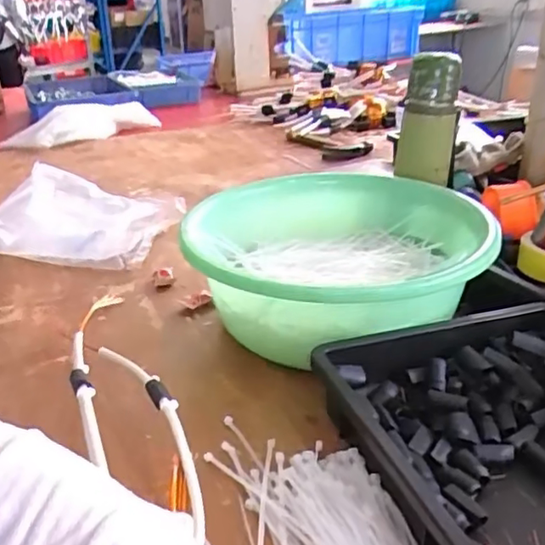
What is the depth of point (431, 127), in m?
0.75
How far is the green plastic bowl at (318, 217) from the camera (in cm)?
65.4
